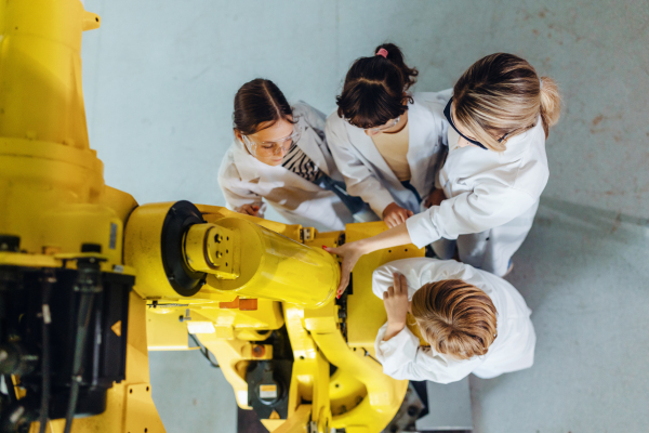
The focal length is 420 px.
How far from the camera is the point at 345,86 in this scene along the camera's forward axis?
4.66 feet

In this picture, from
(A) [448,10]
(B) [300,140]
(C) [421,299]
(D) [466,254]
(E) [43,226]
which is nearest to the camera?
(E) [43,226]

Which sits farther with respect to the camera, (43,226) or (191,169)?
(191,169)

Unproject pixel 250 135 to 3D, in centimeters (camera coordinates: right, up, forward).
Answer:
(-28, 30, 156)

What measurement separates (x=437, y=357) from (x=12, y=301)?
126cm

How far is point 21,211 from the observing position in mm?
667

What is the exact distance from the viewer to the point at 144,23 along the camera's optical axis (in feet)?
10.6

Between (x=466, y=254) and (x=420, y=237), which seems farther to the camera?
(x=466, y=254)

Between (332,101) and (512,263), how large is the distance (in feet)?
5.00

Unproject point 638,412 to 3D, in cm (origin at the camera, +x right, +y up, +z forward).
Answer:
(154, -96, 204)

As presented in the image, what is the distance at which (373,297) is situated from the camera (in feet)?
5.12

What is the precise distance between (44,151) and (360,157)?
132 cm

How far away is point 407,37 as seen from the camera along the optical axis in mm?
2691

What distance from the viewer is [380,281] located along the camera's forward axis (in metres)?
1.48

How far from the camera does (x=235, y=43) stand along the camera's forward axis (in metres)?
3.02

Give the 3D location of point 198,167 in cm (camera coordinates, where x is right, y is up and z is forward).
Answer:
(-90, 35, 296)

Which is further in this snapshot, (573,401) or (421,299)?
(573,401)

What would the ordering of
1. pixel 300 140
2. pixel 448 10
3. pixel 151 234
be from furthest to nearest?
pixel 448 10
pixel 300 140
pixel 151 234

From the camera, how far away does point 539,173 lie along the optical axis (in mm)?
1352

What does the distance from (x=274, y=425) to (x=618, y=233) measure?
2.02 metres

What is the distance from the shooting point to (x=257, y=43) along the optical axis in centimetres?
298

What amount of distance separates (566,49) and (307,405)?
2.39 meters

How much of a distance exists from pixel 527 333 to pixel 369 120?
1193 mm
